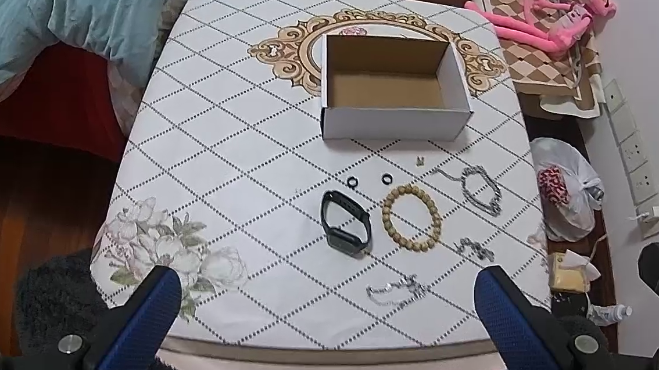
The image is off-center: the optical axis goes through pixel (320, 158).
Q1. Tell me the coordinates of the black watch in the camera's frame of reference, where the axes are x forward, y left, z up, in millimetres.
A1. (385, -16, -83)

